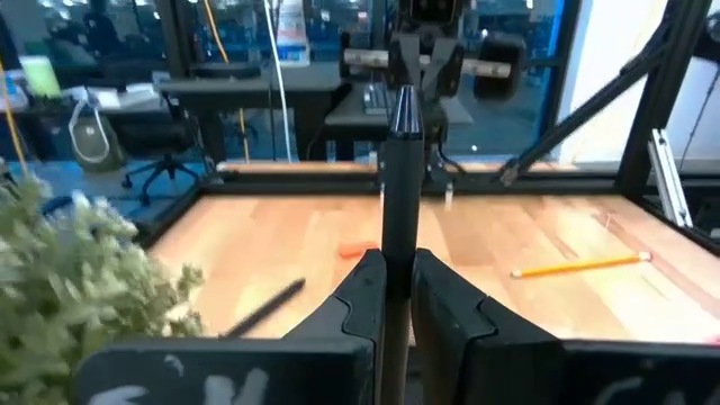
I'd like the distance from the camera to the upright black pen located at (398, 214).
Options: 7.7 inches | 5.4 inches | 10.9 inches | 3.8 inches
3.8 inches
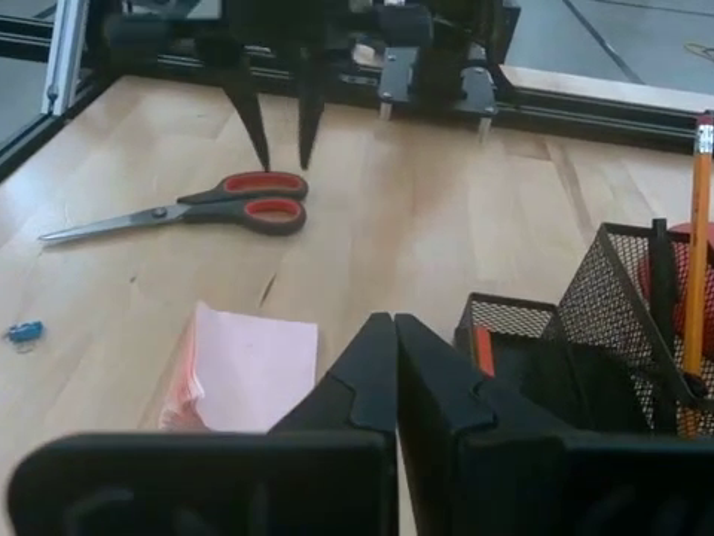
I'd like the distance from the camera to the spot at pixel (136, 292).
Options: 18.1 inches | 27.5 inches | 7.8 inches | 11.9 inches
11.9 inches
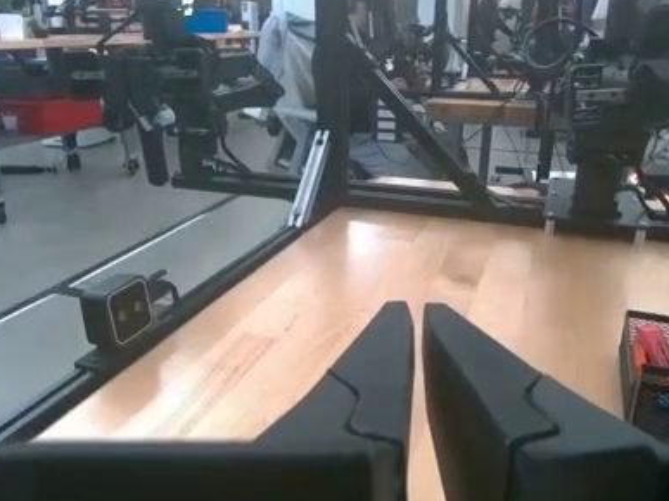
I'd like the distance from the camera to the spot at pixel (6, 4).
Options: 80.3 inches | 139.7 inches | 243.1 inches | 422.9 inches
139.7 inches
